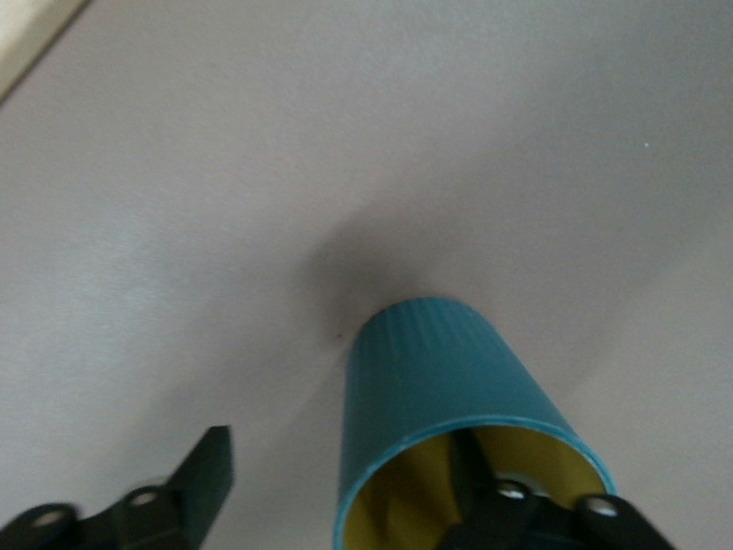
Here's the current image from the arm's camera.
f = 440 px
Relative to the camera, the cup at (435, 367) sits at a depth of 0.146 m.
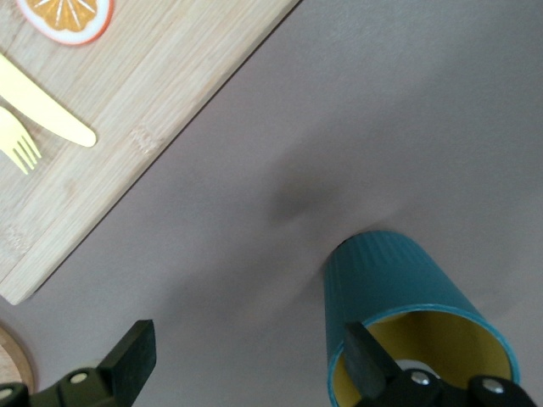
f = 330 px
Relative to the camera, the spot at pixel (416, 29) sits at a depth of 0.189 m.
